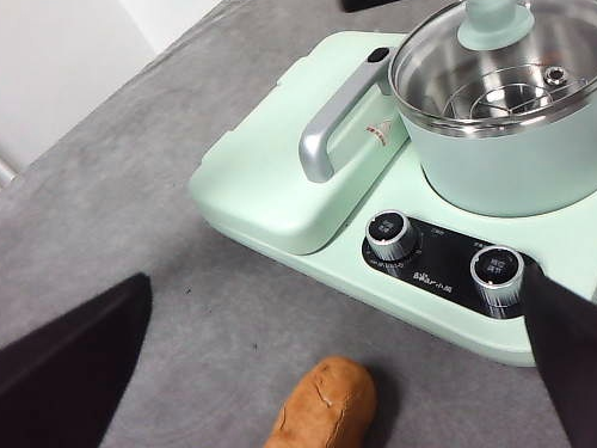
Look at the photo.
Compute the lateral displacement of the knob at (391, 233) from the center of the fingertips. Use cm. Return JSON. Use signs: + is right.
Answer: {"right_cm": 3.9}
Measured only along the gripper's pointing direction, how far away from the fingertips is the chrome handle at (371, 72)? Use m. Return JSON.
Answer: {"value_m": 0.337}
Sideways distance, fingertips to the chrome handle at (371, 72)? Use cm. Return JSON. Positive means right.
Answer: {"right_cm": 3.0}
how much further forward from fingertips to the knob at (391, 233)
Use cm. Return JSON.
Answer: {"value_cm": 23.3}
